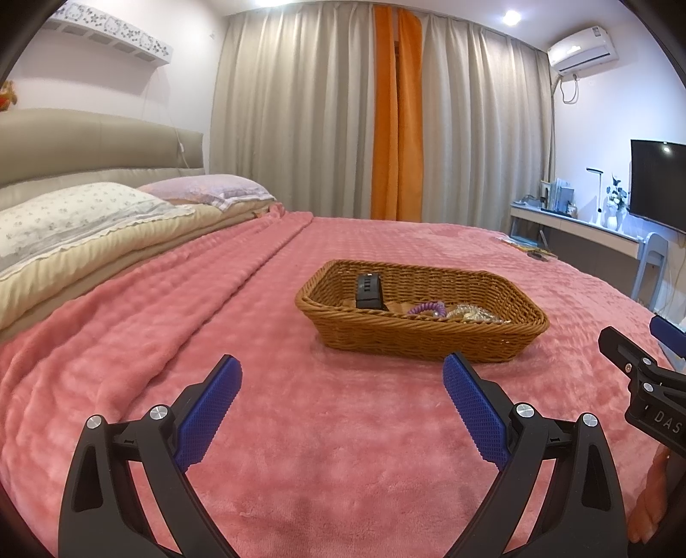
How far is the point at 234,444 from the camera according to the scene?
0.521ft

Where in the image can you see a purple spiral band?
(425, 308)

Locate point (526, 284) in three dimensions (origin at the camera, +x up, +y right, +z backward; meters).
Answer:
(0.001, 0.429, -0.509)

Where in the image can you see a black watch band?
[368,292]

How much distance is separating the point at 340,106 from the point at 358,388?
6.982ft

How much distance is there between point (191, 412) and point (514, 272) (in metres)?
0.727

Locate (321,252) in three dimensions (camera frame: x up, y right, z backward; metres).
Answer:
(0.087, -0.058, -0.708)

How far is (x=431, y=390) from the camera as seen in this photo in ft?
0.740

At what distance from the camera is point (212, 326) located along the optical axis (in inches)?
12.48

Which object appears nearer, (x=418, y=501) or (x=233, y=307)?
(x=418, y=501)

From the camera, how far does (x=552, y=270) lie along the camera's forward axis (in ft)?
2.114

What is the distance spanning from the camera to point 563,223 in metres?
1.272

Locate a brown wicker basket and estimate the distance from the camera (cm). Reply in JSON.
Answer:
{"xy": [412, 339], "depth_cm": 26.0}

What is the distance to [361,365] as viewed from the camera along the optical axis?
0.264m

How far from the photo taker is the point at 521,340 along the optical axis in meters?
0.230

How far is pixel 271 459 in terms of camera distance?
0.152 meters

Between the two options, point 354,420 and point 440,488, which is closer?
point 440,488

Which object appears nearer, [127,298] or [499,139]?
[127,298]

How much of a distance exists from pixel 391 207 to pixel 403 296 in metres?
1.730

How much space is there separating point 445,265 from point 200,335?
556 millimetres
